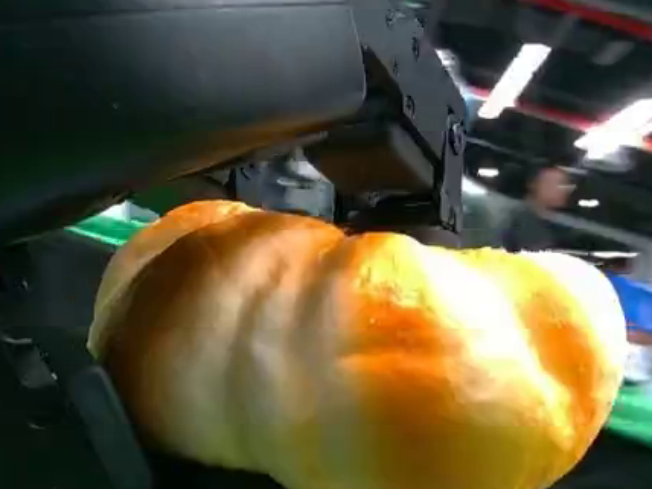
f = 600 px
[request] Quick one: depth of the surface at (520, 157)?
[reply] 5.32 m
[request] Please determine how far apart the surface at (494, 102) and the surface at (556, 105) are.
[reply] 0.53 m
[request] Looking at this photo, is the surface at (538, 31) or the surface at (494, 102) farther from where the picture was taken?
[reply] the surface at (494, 102)
